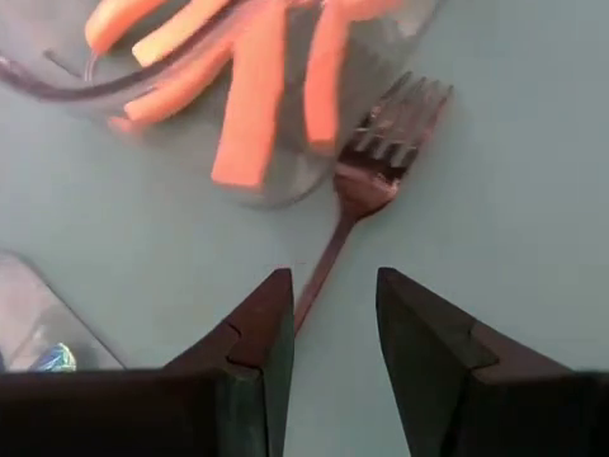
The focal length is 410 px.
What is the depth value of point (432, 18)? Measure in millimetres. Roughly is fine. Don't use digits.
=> One hundred seventy-nine millimetres
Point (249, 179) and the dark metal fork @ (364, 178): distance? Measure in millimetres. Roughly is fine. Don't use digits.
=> Forty-three millimetres
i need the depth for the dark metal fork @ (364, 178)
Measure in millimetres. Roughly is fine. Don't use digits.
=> One hundred fifty-four millimetres
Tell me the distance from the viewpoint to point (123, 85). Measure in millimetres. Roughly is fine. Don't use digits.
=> Two hundred ten millimetres
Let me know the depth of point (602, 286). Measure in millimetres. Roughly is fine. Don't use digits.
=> One hundred thirty-nine millimetres
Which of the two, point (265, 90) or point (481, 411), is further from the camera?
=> Point (265, 90)
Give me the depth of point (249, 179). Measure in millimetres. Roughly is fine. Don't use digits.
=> One hundred forty-seven millimetres
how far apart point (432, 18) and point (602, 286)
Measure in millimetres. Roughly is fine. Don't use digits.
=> One hundred twenty-five millimetres
